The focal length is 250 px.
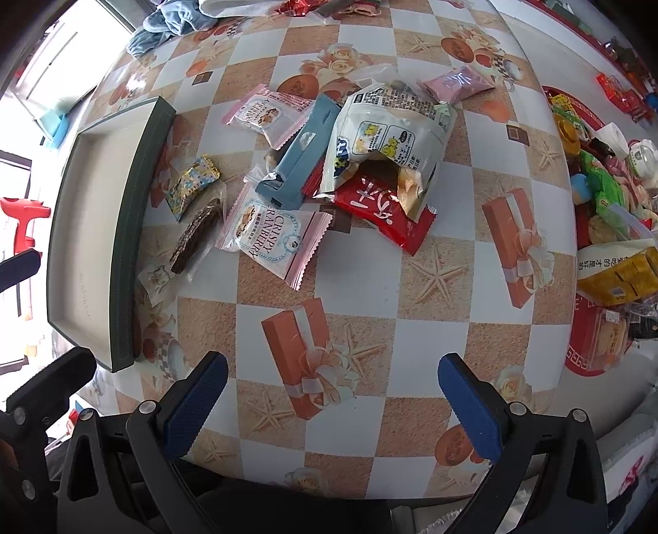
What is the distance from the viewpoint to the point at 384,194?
0.17m

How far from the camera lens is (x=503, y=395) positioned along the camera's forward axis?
17.1 cm

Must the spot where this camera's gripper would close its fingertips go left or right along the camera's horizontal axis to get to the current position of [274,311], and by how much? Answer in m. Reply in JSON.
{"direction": "left", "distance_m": 0.046}

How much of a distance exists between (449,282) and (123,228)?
28.9 cm

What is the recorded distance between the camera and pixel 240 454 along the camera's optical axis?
0.20 m

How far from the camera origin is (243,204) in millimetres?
184

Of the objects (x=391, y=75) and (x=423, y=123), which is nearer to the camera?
(x=423, y=123)

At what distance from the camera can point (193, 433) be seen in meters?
0.07

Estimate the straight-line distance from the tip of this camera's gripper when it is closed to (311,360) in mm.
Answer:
68

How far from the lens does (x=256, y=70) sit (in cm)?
19.0

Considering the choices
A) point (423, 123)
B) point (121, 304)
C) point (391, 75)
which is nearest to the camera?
point (423, 123)

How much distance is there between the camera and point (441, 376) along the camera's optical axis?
0.10m

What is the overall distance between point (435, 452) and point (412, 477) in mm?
37

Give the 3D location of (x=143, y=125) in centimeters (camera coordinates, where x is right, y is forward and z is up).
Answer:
(-20.4, 17.8, 16.8)

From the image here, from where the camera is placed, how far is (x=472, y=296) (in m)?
0.18

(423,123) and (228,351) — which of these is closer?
(423,123)

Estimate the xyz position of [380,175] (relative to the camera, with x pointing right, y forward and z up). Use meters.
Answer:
(0.035, 0.171, 0.076)

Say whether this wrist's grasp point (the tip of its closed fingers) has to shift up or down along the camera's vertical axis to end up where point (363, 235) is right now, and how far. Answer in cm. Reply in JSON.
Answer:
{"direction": "up", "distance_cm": 7.0}

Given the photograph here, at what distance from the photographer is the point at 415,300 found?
0.601 feet

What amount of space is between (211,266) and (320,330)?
0.344ft

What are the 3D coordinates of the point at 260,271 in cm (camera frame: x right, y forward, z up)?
(-5.5, 19.2, 0.7)

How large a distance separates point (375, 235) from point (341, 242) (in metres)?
0.03

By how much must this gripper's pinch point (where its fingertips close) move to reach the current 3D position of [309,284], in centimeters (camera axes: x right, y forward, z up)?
(-1.8, 6.0, 3.4)

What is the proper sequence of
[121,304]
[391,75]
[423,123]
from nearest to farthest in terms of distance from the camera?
[423,123], [391,75], [121,304]

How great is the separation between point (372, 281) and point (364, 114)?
0.12m

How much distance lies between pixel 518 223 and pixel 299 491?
1.071 ft
